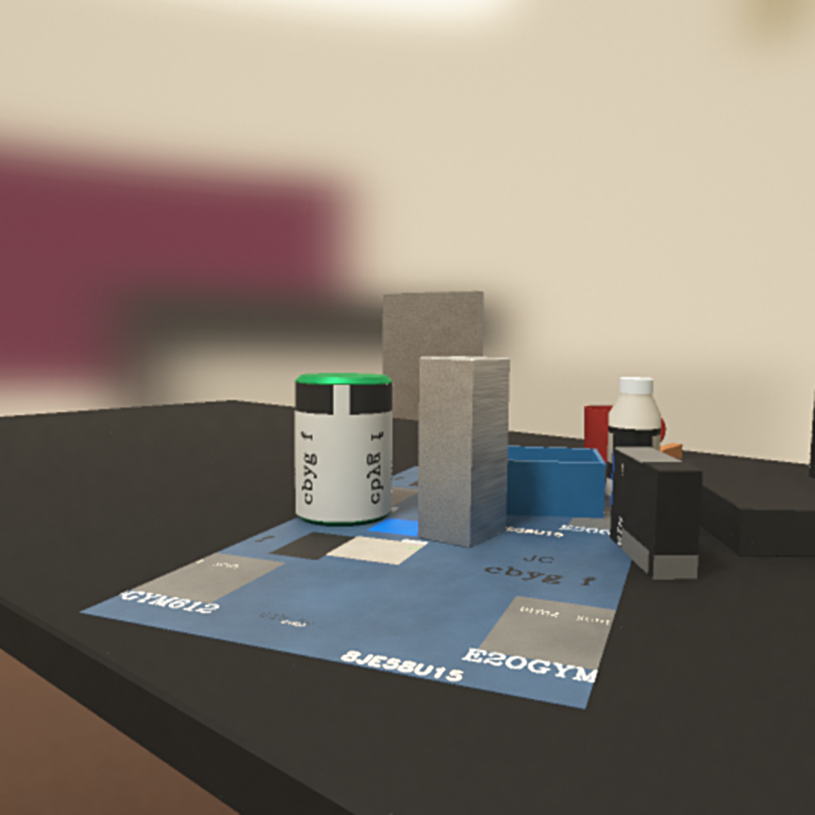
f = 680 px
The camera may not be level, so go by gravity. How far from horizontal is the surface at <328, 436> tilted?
90°
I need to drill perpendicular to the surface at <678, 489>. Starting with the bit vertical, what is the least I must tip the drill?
90°
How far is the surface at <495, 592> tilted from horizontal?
0°
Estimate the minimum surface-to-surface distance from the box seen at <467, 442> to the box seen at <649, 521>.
7.4 cm
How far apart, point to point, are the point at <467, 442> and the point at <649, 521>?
12.5 cm
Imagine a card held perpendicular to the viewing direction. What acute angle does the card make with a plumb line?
6°
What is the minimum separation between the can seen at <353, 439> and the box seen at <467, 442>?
4.6 cm
